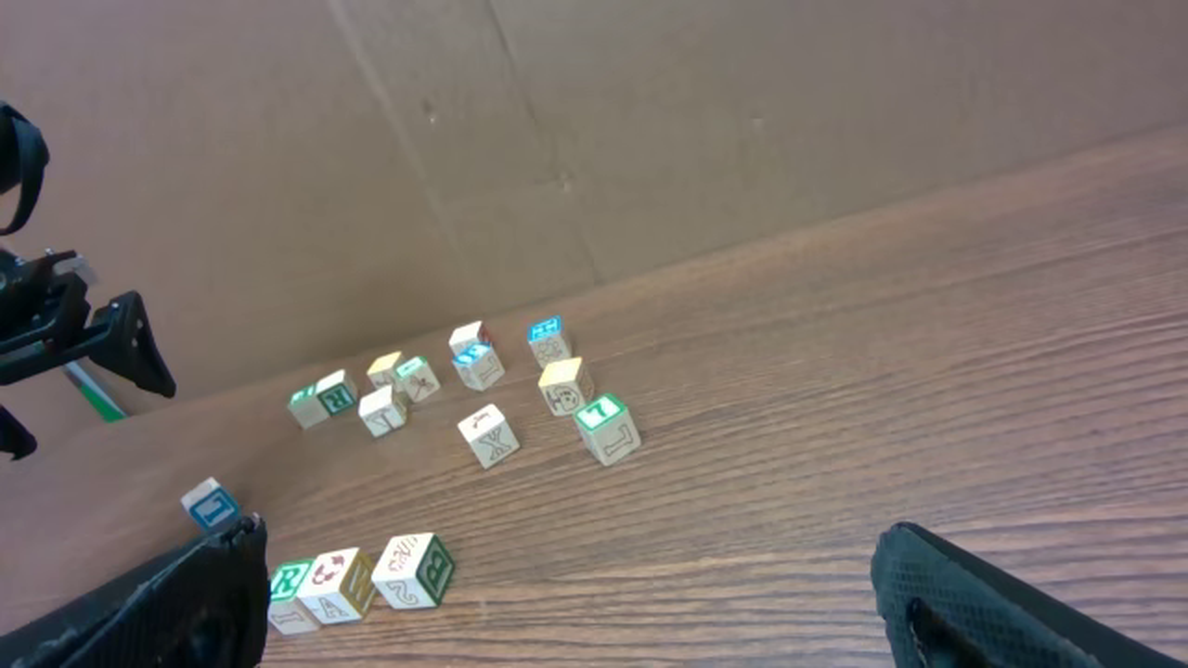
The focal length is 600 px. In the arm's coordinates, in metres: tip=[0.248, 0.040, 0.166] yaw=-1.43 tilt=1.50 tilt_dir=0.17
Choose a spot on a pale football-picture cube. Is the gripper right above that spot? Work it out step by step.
Pale football-picture cube: pixel (414, 566)
Where the gripper would land: below the image
Error right in the image: about -0.163 m
Error up in the image: about 0.161 m
Image right, in the arm's axes = (cos(yaw), sin(yaw)) = (cos(-1.43), sin(-1.43)) = (0.140, -0.990)
Image up, in the arm's axes = (-sin(yaw), cos(yaw)) = (0.990, 0.140)
Move = error right * image right + error up * image up = -0.163 * (0.140, -0.990) + 0.161 * (0.990, 0.140) = (0.137, 0.184) m
Target = tip + move = (0.248, 0.040) + (0.137, 0.184) = (0.385, 0.224) m
Distance to move = sqrt(0.137^2 + 0.184^2) = 0.229 m
Lined up (within 0.02 m)? 0.229 >= 0.02, so no
